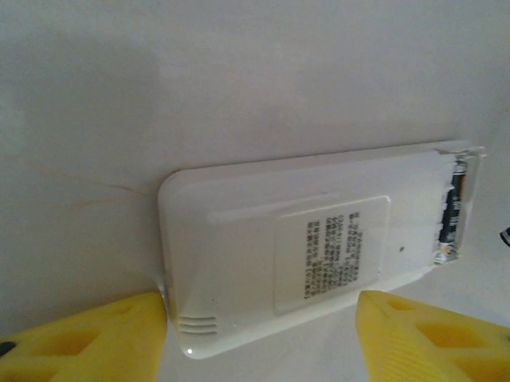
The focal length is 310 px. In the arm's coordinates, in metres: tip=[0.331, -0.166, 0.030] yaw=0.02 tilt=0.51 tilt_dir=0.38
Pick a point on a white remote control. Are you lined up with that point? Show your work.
White remote control: pixel (302, 247)
Going straight down, the gripper lands at: (260, 307)
Offset right in the image ~ 0.009 m
Offset up in the image ~ 0.021 m
Image right, in the arm's axes = (cos(yaw), sin(yaw)) = (cos(0.02), sin(0.02)) = (1.000, 0.020)
Image up, in the arm's axes = (-sin(yaw), cos(yaw)) = (-0.020, 1.000)
Move = offset right * image right + offset up * image up = 0.009 * (1.000, 0.020) + 0.021 * (-0.020, 1.000) = (0.009, 0.021) m
Goal = tip + move = (0.331, -0.166) + (0.009, 0.021) = (0.340, -0.145) m
Length of the move = sqrt(0.009**2 + 0.021**2) = 0.023 m
Lined up (within 0.02 m)? 0.023 >= 0.02, so no
